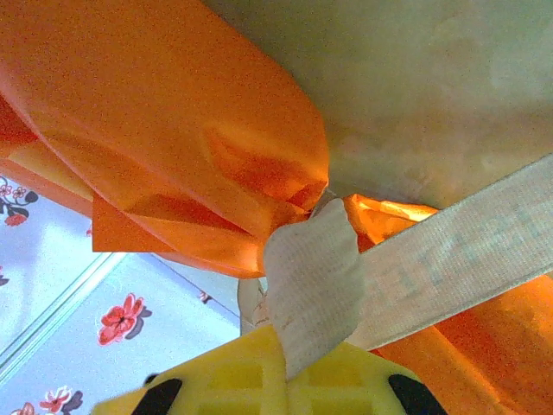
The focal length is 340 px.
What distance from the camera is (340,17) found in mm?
98

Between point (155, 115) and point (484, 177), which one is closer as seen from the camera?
point (155, 115)

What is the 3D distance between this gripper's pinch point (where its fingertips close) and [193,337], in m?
0.703

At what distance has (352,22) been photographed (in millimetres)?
97

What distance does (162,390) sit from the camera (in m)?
0.060

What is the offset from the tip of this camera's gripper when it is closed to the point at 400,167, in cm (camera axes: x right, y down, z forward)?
(4.5, -5.2, 3.6)

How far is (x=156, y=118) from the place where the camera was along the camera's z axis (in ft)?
0.294

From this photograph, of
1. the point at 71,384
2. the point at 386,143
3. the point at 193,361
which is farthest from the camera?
the point at 71,384

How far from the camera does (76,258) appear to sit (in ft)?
2.299

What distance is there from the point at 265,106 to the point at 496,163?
7.4 centimetres

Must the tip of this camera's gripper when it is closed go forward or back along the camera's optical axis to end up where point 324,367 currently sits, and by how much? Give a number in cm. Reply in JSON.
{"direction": "back", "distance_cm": 2.1}

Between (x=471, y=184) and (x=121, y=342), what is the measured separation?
0.774 m

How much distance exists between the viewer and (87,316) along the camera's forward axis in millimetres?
727

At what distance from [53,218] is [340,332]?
2.163 feet

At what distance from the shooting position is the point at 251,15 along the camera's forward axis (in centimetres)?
11.5

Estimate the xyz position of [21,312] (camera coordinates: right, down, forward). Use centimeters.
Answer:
(-50.0, 20.3, 64.5)

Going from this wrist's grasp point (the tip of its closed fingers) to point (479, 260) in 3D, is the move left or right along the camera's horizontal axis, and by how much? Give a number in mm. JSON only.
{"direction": "right", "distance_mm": 47}

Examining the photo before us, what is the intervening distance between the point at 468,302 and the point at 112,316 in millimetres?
797

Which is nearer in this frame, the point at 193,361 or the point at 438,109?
the point at 193,361

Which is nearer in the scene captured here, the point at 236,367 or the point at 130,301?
the point at 236,367

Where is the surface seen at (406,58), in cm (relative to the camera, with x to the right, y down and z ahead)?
(3.7, -4.3, 9.6)

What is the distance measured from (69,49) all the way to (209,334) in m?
0.728

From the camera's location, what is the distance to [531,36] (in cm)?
7.6

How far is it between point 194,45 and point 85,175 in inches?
1.84

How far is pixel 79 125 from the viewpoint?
0.083 metres

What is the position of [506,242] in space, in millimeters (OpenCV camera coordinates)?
(54, 8, 80)

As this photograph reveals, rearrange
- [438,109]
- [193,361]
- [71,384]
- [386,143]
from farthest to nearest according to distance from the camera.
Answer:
[71,384] → [386,143] → [438,109] → [193,361]
